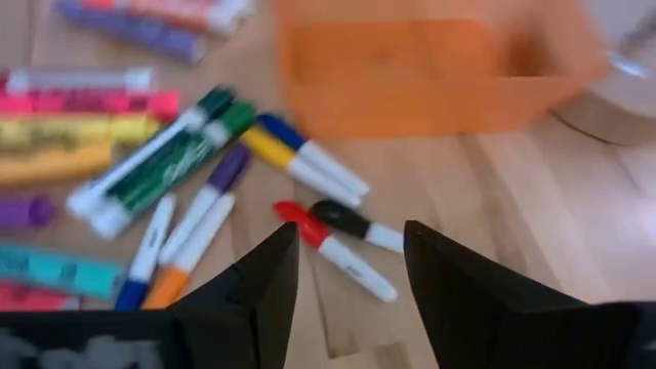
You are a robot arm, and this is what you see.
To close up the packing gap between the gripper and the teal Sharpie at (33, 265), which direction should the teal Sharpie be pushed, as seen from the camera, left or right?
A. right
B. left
A

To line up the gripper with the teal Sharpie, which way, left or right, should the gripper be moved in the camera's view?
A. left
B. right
A

